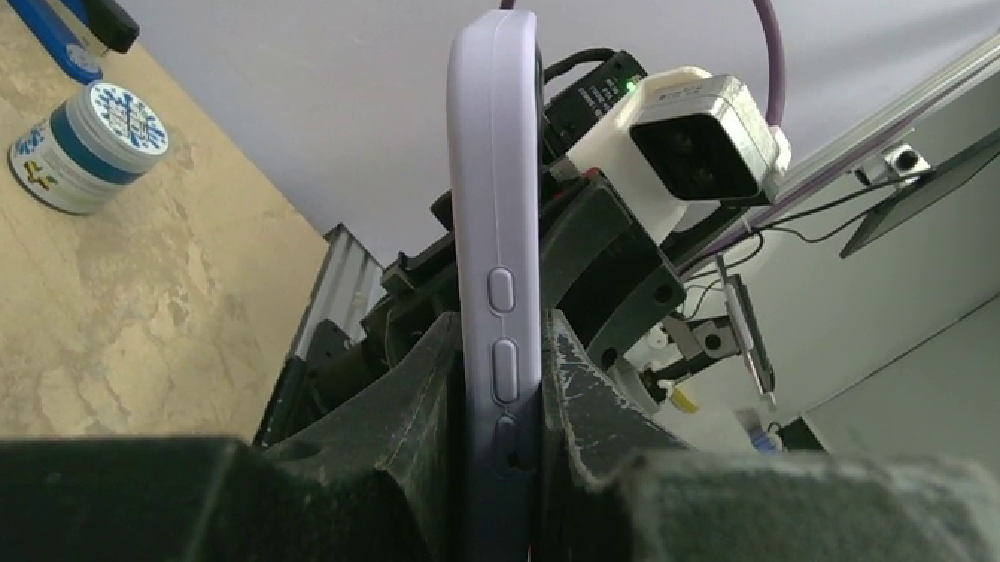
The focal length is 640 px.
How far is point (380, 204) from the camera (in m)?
0.780
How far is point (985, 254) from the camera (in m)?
3.063
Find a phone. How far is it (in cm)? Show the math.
Position in the image: (492, 66)
Opposite edges: (459, 287), (538, 287)
Span in pixels = 538 - 459 = 79 px
Real span ≈ 1.1 cm
Distance = focal length · real span / span in pixels = 640 · 1.1 / 79 = 8.9 cm
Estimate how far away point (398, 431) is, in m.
0.078
